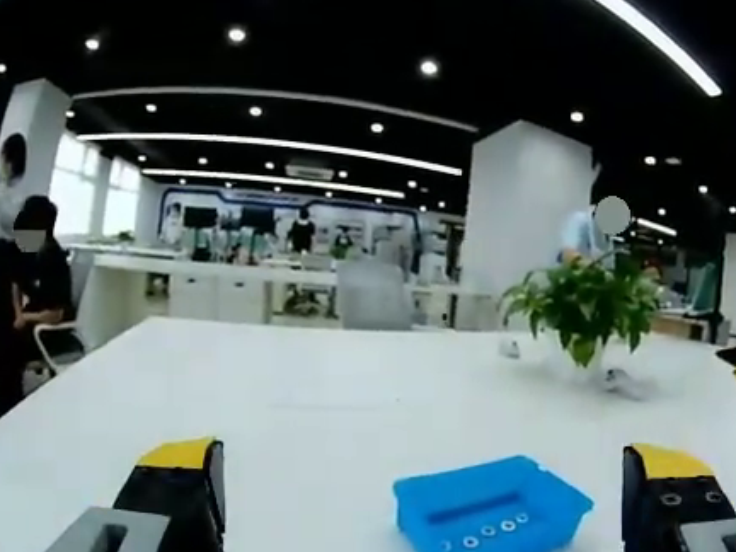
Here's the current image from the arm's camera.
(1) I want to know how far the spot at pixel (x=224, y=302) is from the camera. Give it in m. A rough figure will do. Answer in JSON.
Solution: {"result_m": 2.6}
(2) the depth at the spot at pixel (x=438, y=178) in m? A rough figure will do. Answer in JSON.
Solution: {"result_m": 5.2}
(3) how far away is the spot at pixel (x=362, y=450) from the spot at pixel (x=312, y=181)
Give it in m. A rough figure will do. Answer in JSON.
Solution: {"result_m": 5.3}
